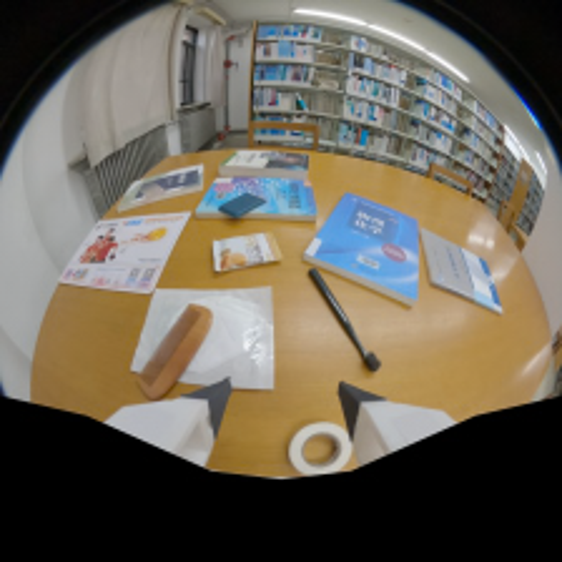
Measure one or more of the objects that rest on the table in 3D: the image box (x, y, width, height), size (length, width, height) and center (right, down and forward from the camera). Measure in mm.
black toothbrush: [309, 268, 72, 103], [167, 15, 16], [80, 46, 278] mm

